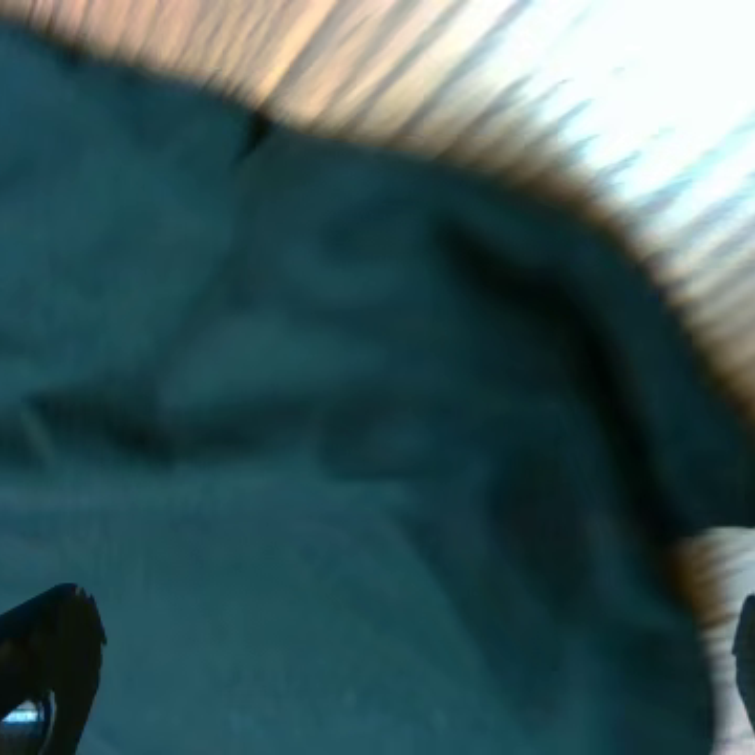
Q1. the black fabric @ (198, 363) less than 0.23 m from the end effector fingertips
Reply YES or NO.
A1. YES

